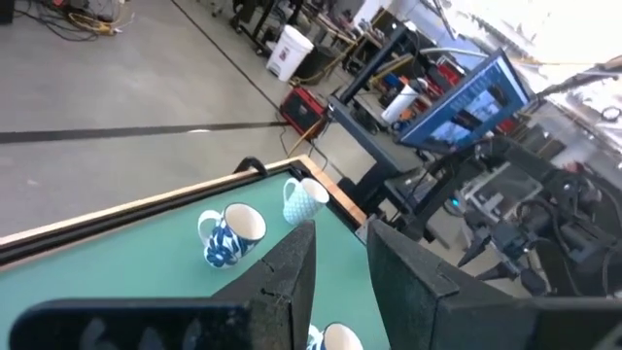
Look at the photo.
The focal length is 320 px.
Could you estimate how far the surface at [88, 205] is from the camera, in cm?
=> 141 cm
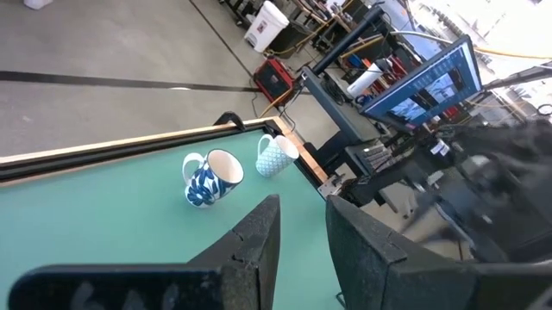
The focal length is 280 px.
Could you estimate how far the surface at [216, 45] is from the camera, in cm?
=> 329 cm
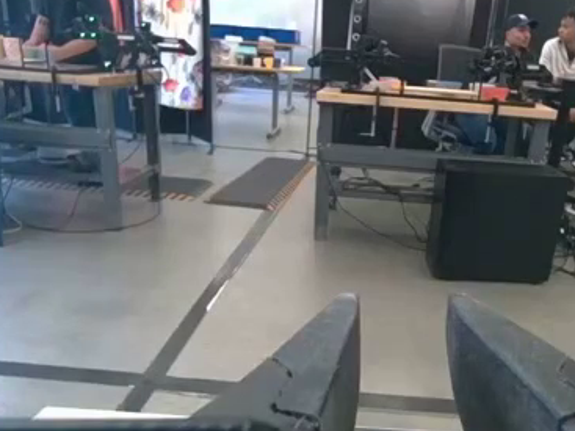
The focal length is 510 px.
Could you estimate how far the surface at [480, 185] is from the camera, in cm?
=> 220 cm
